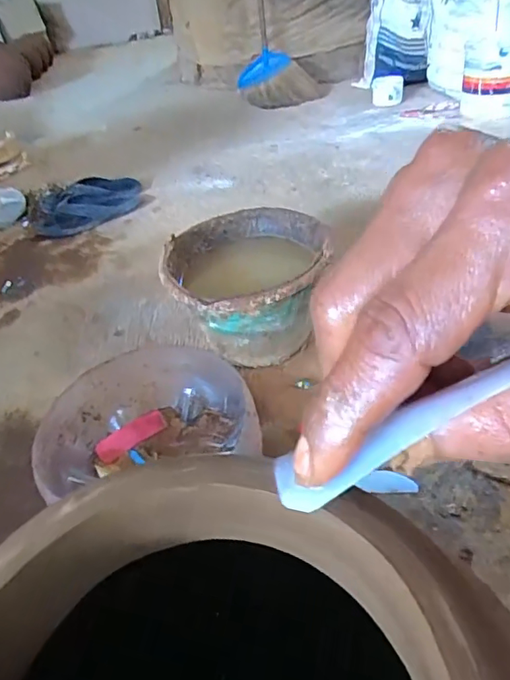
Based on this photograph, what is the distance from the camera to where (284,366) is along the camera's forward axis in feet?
2.504

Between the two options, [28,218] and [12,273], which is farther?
[28,218]

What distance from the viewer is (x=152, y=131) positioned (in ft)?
6.067

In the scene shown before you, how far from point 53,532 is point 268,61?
203.9cm

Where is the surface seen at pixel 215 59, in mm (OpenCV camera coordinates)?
(-166, -1176, 2139)

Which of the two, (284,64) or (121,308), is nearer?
(121,308)

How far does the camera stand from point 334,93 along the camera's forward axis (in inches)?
70.28

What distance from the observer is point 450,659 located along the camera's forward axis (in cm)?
11.0

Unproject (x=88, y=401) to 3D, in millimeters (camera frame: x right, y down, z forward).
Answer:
(-209, 76, 652)

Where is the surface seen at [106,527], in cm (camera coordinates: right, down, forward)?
(-4.4, 5.5, 15.4)

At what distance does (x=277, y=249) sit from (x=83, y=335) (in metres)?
0.371

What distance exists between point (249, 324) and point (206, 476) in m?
0.541

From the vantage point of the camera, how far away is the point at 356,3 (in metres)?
1.865

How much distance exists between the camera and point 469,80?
4.489ft

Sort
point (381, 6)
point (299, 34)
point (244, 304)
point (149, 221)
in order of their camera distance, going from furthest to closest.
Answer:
point (299, 34), point (381, 6), point (149, 221), point (244, 304)

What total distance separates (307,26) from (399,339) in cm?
209.2

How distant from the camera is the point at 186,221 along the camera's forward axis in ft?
3.865

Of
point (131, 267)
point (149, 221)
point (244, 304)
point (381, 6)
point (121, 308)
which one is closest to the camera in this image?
point (244, 304)

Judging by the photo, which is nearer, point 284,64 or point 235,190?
point 235,190

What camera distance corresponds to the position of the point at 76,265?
3.610ft

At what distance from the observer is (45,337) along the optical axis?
3.075 feet

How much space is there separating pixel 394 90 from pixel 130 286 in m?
1.108

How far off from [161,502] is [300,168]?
130.0 centimetres
